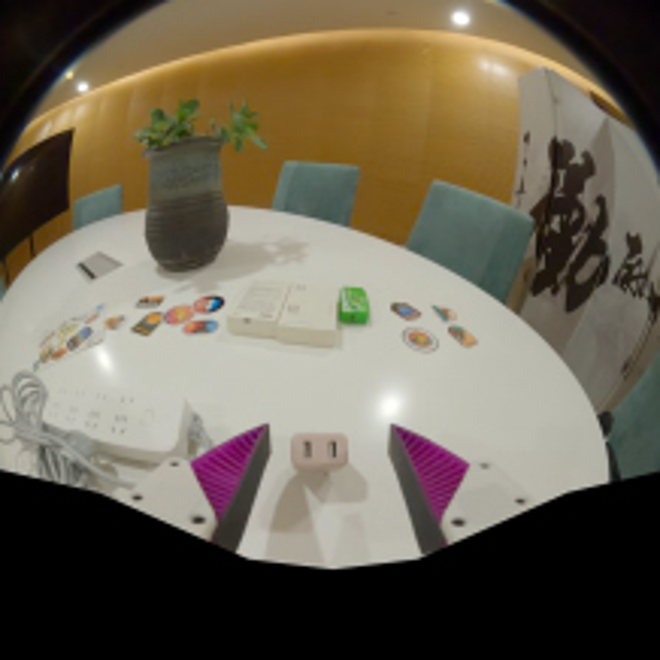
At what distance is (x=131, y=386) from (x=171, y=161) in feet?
1.292

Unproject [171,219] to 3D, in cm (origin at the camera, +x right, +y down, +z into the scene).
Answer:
(-30.3, -20.9, 40.4)

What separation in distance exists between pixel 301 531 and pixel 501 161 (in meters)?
2.405

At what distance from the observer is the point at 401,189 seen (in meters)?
2.060

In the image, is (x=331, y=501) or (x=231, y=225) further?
(x=231, y=225)

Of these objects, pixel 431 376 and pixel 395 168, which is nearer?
pixel 431 376

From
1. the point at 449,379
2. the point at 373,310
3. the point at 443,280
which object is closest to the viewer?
the point at 449,379

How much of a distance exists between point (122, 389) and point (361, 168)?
250.0cm

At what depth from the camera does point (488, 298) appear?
0.538 meters

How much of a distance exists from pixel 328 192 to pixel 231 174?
74.15 inches

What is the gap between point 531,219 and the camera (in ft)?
2.191

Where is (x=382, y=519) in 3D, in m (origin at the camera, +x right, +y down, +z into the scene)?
(0.044, 0.160, 0.178)

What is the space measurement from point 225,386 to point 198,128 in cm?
313.8

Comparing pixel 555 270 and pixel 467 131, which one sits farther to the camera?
pixel 467 131

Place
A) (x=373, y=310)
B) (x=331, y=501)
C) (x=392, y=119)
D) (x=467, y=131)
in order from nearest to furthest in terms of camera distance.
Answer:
(x=331, y=501)
(x=373, y=310)
(x=467, y=131)
(x=392, y=119)

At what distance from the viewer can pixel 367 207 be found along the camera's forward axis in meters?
2.290

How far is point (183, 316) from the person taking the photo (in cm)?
37.4

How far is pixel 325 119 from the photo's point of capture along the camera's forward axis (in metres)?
1.925

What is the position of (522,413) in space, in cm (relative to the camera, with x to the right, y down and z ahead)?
(25.8, 11.2, 27.2)

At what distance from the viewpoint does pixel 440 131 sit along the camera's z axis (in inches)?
62.21

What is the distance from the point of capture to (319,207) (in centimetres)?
126.0

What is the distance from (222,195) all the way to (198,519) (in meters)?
0.573

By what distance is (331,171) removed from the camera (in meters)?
1.169
